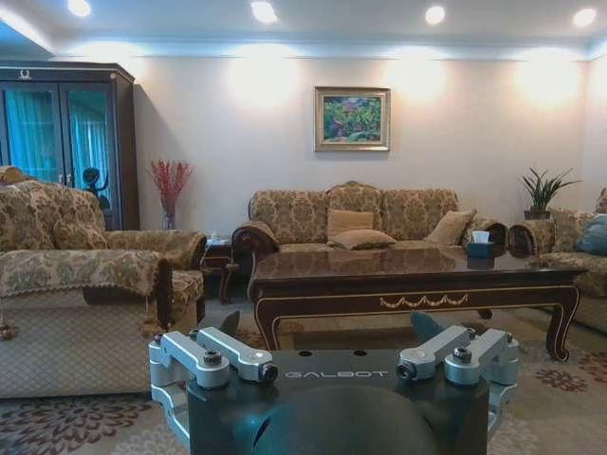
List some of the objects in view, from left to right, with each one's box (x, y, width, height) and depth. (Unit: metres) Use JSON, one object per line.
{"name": "dark wooden cabinet", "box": [0, 62, 139, 167], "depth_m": 3.265}
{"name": "patterned sofa", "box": [0, 168, 206, 230], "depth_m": 1.558}
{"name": "floral rug", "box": [0, 310, 607, 145], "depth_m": 1.537}
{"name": "beige throw pillow", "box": [53, 219, 56, 31], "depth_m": 1.871}
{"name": "red flower", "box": [151, 159, 42, 58], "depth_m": 3.682}
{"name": "glass vase", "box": [162, 211, 13, 18], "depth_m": 3.650}
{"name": "wooden side table", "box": [202, 238, 36, 66], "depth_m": 3.056}
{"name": "patterned sofa", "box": [232, 181, 275, 83], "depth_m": 3.577}
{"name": "framed painting", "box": [315, 86, 76, 66], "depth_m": 3.861}
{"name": "beige throw pillow", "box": [327, 209, 47, 32], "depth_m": 3.549}
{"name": "beige throw pillow", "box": [329, 229, 66, 21], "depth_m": 3.053}
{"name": "beige throw pillow", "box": [425, 209, 52, 37], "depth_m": 3.310}
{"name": "blue tissue box", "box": [467, 242, 28, 17], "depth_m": 2.228}
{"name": "patterned sofa", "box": [508, 190, 99, 142], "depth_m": 2.771}
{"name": "green potted plant", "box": [523, 168, 56, 52], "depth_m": 3.850}
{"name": "beige throw pillow", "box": [550, 209, 46, 43], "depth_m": 2.707}

